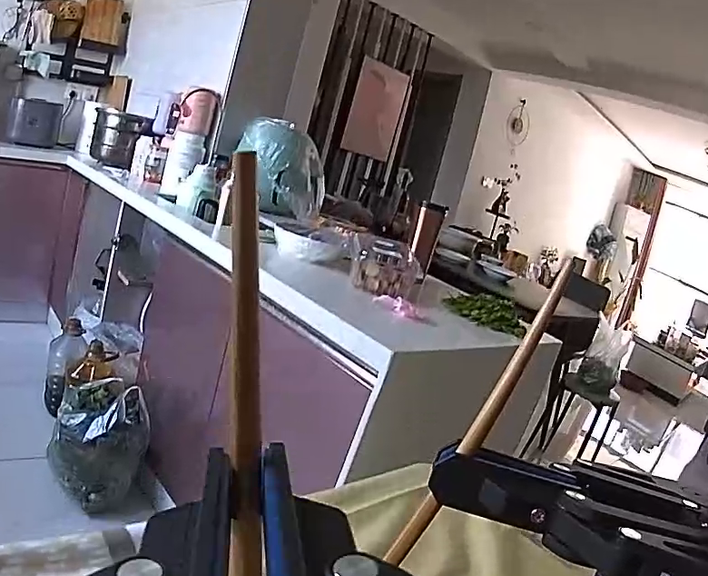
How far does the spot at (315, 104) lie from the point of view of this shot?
3.604 meters.
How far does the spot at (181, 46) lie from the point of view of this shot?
2.112 meters.
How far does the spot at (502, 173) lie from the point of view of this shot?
5.052 meters.
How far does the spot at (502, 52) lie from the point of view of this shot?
4.452 meters.
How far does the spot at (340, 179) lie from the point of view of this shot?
3.920 meters.
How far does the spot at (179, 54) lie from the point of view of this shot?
2.108 meters.
